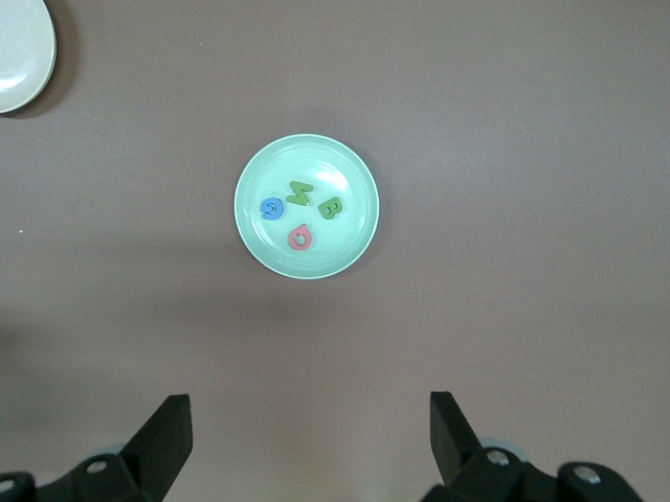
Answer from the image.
Q1. narrower than 40 cm, the pale green plate at (306, 194)? Yes or no?
A1. yes

